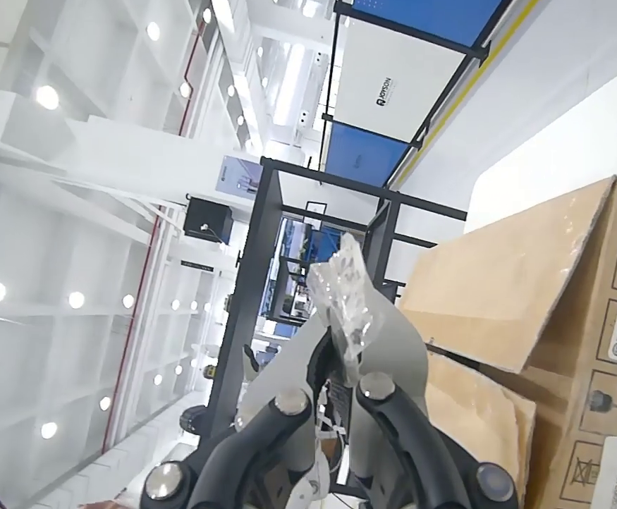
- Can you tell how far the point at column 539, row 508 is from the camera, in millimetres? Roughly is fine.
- The point at column 539, row 508 sits about 147 mm away.
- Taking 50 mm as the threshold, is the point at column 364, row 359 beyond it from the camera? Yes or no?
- Yes
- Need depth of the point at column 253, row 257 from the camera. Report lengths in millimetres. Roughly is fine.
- Close to 902 mm.
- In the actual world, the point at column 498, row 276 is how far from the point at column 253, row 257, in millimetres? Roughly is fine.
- The distance is about 724 mm.
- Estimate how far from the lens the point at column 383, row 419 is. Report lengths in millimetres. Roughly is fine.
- Maybe 77 mm.
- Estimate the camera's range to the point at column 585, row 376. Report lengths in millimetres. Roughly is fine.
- 152 mm.
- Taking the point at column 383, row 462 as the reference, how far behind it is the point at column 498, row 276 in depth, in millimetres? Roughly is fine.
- Depth difference is 157 mm.
